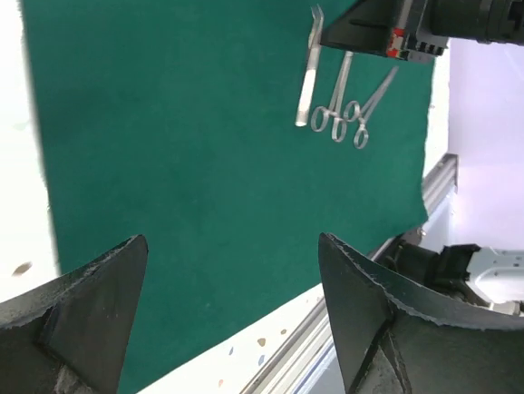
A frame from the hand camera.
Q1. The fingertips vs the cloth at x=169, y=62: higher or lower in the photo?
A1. lower

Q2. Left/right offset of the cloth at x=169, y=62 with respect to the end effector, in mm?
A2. left: 52 mm

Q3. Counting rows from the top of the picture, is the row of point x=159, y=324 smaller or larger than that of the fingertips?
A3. larger

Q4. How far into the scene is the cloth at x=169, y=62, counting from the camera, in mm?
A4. 259 mm

